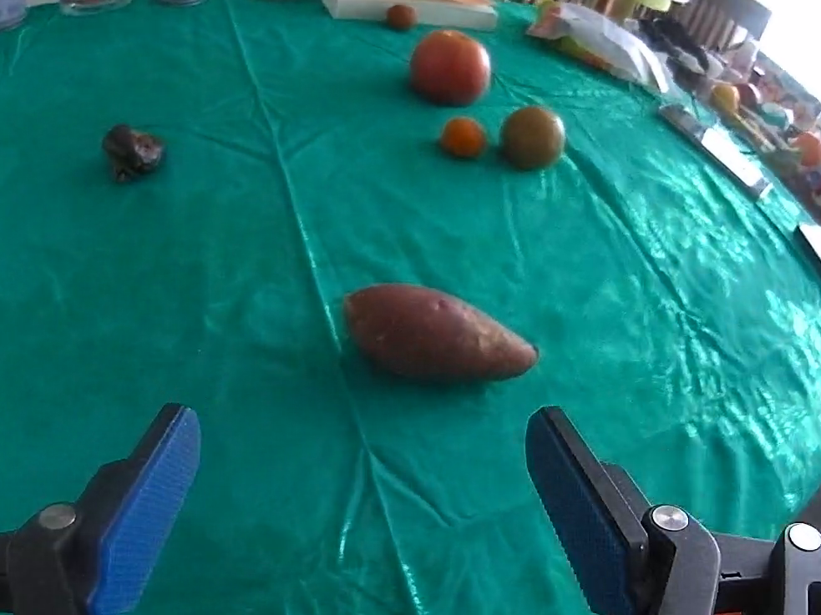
> If you tore the picture into two strips with a vertical tear separating the dark lumpy fruit at pixel (133, 149) from the tiny red fruit at pixel (402, 16), which strip would the dark lumpy fruit at pixel (133, 149) be on, the right or left strip?
left
> If a cover slid in from the right edge of the image, would the tiny red fruit at pixel (402, 16) be hidden before or after the green-red tomato at pixel (534, 137)?
after
> Was the camera aimed too far right to have the dark lumpy fruit at pixel (133, 149) centred?
yes
